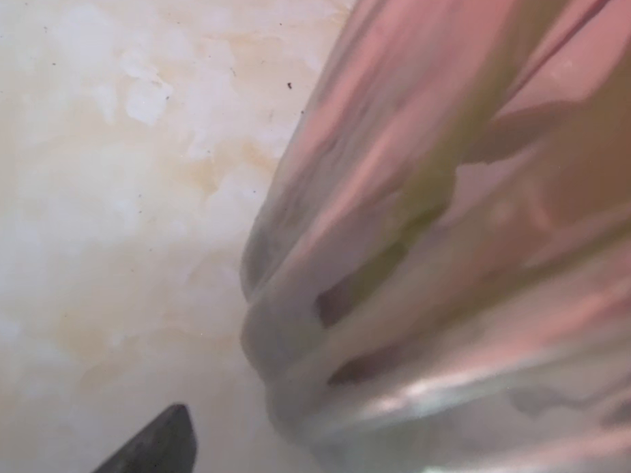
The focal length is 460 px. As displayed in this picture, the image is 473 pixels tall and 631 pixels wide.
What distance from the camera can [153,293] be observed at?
0.531 ft

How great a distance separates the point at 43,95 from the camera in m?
0.176

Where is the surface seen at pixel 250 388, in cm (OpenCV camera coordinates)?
(-1.8, 4.3, 15.7)

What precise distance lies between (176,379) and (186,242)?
0.039m

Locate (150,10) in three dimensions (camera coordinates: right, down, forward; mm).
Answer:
(-63, -84, 189)

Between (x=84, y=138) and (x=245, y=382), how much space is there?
3.70 inches

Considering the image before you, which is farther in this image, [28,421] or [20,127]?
[20,127]

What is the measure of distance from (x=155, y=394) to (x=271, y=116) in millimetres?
94

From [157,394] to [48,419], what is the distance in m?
0.027

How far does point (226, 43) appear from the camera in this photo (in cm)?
18.8

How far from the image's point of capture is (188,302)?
0.162 m

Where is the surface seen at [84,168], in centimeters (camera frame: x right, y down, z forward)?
(-7.4, -2.3, 17.1)

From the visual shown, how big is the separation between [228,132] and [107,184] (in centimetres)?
4.2

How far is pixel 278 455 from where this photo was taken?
152 mm

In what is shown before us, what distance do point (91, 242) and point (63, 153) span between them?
3.1 centimetres

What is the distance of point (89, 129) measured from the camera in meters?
0.174

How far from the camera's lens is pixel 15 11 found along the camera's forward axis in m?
0.184

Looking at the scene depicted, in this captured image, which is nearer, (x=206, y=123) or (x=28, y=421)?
(x=28, y=421)

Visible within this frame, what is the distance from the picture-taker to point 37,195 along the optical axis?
0.167 metres

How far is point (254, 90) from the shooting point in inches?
7.23
